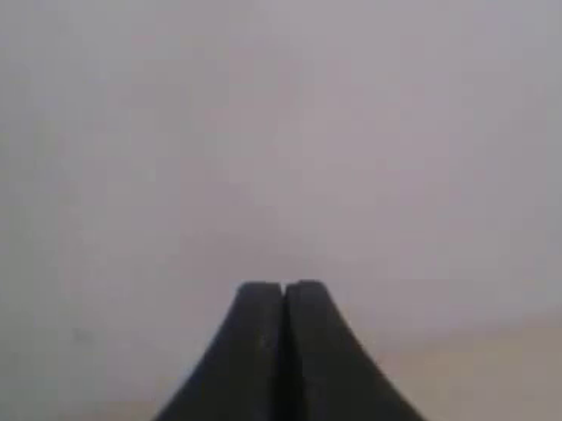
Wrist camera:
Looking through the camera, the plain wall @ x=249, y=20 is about 0.53 m away.
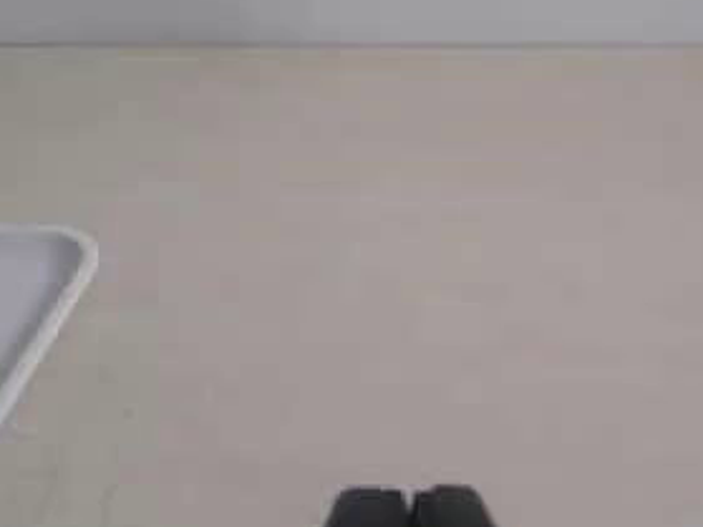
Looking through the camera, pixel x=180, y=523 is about 0.37 m away.
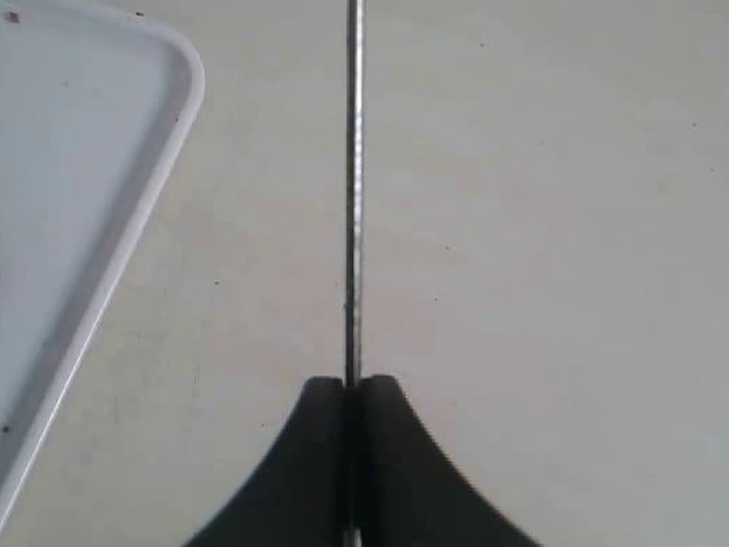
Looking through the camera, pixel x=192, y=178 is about 0.29 m away.
